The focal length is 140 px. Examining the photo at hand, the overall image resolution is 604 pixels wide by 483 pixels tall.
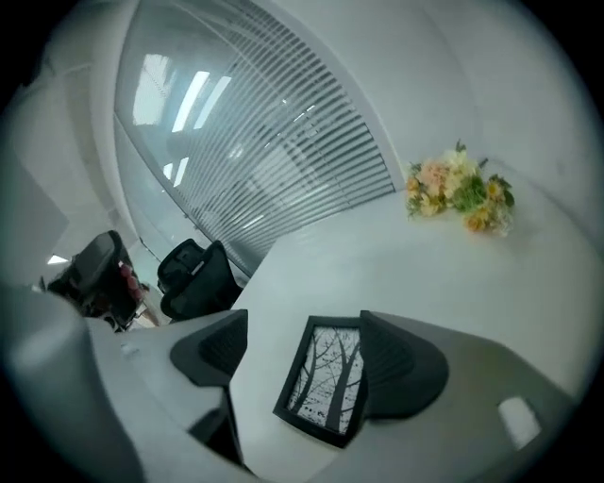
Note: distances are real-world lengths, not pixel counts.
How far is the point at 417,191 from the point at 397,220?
79 mm

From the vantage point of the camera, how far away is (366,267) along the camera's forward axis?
9.69 inches

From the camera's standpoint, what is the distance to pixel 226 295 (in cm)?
90.8

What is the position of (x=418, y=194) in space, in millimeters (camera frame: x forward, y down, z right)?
(253, -99, 252)

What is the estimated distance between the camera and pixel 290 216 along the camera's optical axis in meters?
0.600

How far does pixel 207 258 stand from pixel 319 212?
701 mm

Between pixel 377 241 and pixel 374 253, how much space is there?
0.121ft

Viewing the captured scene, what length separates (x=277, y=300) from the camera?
0.328 metres

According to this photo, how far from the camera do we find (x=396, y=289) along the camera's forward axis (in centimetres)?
17.7

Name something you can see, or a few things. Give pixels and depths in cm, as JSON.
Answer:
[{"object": "white table", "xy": [378, 274], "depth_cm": 21.8}]

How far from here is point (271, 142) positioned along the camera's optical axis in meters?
0.421

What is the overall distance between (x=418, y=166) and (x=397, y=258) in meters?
0.228

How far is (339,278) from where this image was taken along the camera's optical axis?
26.6 cm

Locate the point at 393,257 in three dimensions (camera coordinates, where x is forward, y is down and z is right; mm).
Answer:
(225, 30, 158)

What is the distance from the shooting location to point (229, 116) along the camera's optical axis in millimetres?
383

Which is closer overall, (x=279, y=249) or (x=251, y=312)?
(x=251, y=312)

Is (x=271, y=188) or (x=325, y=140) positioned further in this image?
(x=271, y=188)
